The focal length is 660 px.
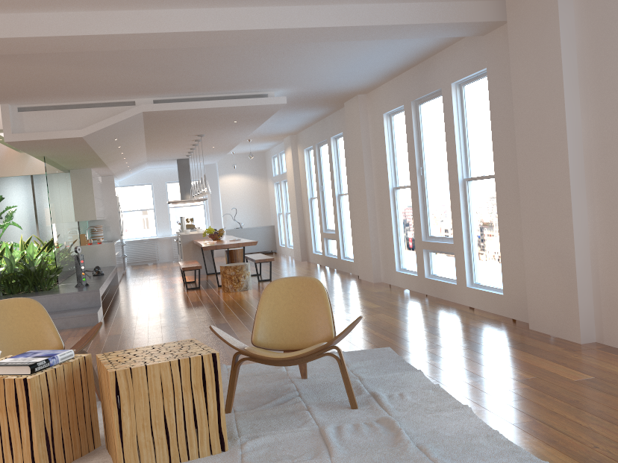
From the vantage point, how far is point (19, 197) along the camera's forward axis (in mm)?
12853

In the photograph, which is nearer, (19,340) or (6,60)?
(19,340)

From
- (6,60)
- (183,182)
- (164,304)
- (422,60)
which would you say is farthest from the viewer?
(183,182)

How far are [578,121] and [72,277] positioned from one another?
329 inches

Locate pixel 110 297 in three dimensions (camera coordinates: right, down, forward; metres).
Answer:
(-3.23, 1.07, 10.71)

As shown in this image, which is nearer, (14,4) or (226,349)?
(14,4)

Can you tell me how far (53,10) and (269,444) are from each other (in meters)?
3.47

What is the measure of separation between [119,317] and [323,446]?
5.60 metres

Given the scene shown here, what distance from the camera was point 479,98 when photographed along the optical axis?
21.6ft

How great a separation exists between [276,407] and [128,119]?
5.26 m

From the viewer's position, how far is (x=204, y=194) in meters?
11.0

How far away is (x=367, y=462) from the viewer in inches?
121

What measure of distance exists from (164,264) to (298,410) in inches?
534

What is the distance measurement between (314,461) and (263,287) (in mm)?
7146

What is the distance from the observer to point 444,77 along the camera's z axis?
7.04m

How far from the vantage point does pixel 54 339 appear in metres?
4.69

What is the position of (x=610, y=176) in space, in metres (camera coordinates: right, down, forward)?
(2.11, -0.39, 4.68)

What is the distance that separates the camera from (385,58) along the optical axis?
7.16 meters

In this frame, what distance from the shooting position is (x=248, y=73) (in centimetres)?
725

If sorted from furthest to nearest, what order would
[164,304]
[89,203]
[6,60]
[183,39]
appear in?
[89,203]
[164,304]
[6,60]
[183,39]

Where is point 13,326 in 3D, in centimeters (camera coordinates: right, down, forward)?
(-210, 68, 465)

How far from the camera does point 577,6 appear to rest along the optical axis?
191 inches
